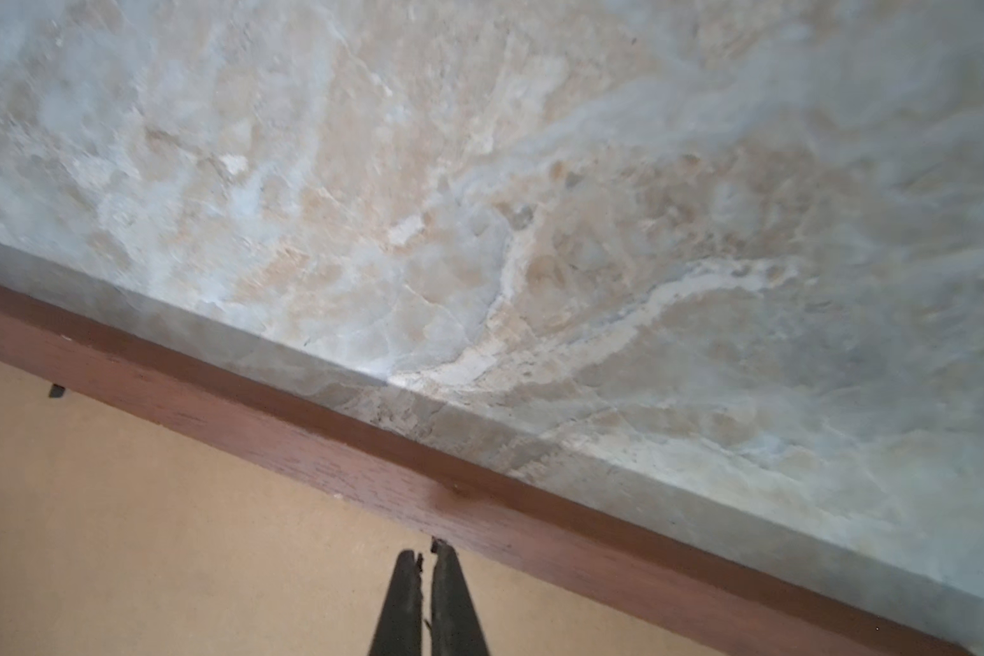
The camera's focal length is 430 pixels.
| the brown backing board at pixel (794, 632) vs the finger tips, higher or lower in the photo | lower |
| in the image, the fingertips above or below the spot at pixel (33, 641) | above |
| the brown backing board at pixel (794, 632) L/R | right |
